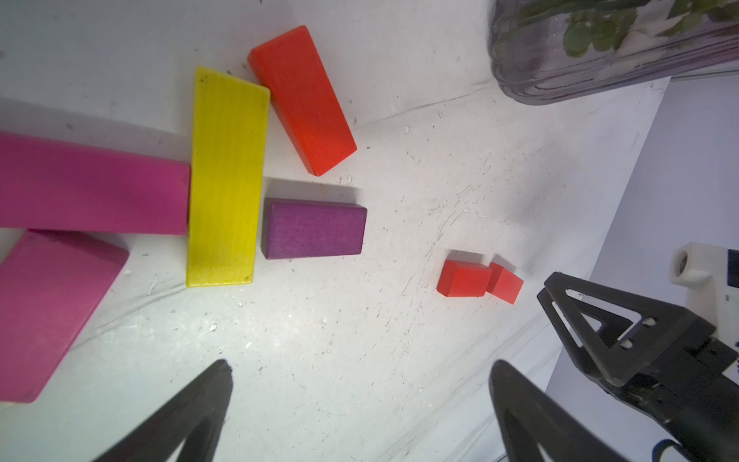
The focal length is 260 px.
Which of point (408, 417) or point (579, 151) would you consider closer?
point (408, 417)

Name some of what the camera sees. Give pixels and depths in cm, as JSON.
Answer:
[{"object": "table", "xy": [320, 320], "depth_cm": 18.0}]

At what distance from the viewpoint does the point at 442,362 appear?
281 mm

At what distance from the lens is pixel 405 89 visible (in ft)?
0.55

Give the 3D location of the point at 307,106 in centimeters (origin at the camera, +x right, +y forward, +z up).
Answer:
(-2.8, 12.7, 5.6)

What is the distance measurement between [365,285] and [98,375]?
0.15 m

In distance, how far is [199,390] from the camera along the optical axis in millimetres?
78

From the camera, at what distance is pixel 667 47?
14.1cm

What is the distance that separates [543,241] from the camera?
340 millimetres

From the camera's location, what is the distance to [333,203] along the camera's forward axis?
0.532ft

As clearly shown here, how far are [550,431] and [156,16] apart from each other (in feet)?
0.60

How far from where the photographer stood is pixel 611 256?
49.4 centimetres

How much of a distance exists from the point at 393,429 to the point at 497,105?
305 mm

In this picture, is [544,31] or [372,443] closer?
[544,31]

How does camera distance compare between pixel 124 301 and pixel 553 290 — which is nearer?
pixel 124 301

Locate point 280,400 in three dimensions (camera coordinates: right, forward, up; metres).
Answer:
(-0.058, 0.180, -0.112)

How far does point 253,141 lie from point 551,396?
0.73m

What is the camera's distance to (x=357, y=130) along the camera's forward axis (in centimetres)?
15.8
